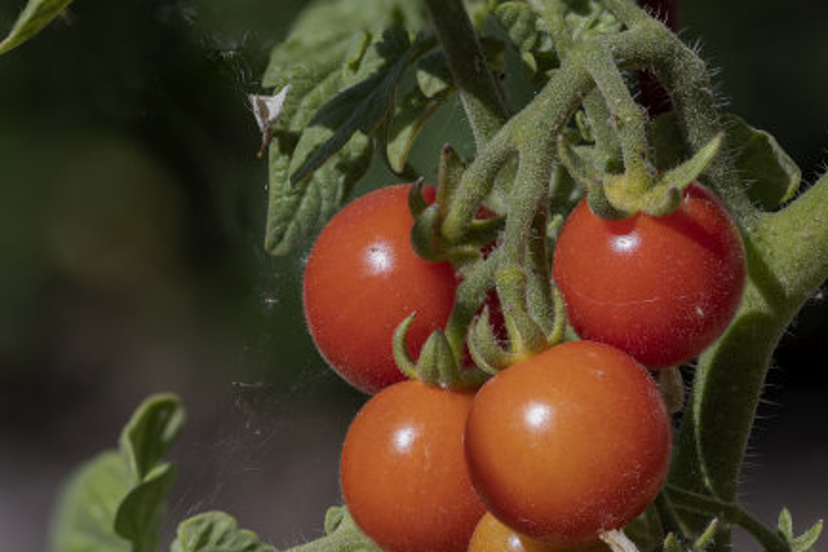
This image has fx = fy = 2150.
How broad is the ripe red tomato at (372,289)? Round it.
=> ~3 cm.
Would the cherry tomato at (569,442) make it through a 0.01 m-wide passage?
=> No.
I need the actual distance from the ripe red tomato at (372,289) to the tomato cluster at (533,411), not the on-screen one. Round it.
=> ~4 cm.
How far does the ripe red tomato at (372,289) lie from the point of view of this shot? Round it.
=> ~29 cm.
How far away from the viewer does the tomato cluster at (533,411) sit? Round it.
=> ~26 cm.
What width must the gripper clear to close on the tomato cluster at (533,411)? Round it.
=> ~6 cm.
